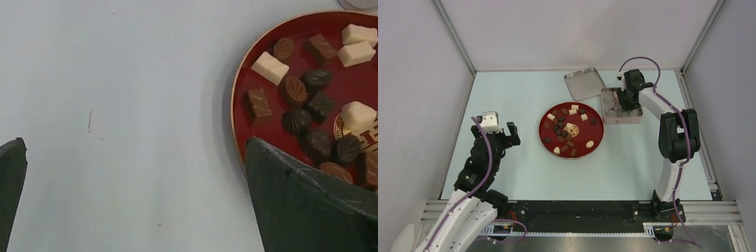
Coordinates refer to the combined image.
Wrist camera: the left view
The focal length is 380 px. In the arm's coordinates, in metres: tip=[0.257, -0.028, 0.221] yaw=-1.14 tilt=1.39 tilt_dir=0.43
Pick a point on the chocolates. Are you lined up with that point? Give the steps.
Chocolates: pixel (322, 105)
Where the gripper would land if it went straight down: (129, 238)
Gap right in the picture ≈ 0.199 m
Gap up in the picture ≈ 0.130 m
Picture right, in the arm's axes = (cos(yaw), sin(yaw)) = (cos(-1.14), sin(-1.14)) = (0.418, -0.909)
Picture up, in the arm's axes = (-sin(yaw), cos(yaw)) = (0.909, 0.418)
Move = gap right × picture right + gap up × picture up = 0.199 × (0.418, -0.909) + 0.130 × (0.909, 0.418) = (0.201, -0.127) m
Goal = tip + move = (0.257, -0.028) + (0.201, -0.127) = (0.458, -0.155) m
Distance to move = √(0.201² + (-0.127)²) = 0.238 m
Lined up (within 0.02 m)? 0.238 ≥ 0.02, so no
